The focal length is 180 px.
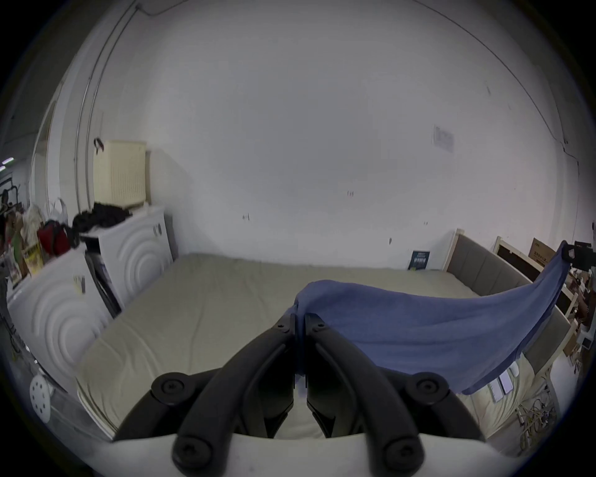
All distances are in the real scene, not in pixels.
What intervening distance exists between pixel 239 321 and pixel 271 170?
0.834 meters

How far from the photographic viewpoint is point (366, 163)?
3.128 ft

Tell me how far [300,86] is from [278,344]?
1210 mm

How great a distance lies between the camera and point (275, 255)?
47.18 inches

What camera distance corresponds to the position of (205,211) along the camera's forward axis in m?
1.118

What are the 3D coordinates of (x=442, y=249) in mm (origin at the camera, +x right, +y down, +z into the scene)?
(1165, 86, 1110)

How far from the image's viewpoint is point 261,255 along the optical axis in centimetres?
120.5

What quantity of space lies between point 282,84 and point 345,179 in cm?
71.8

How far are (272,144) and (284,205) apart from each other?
38.5cm

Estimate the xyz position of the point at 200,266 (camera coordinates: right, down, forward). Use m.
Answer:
(-0.606, 0.170, 0.981)

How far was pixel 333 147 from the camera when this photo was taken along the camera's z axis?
934 mm

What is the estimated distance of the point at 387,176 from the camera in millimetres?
969

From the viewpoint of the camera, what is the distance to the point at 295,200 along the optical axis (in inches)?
41.79

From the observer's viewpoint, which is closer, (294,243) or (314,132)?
(314,132)

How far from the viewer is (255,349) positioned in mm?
68

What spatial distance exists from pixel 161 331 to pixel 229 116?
1206 mm

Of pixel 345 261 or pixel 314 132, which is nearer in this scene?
pixel 314 132

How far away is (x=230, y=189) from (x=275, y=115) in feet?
1.790

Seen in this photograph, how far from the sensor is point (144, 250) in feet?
2.653

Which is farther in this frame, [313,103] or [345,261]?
[345,261]

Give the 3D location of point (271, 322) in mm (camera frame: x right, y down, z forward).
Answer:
(-107, 333, 652)
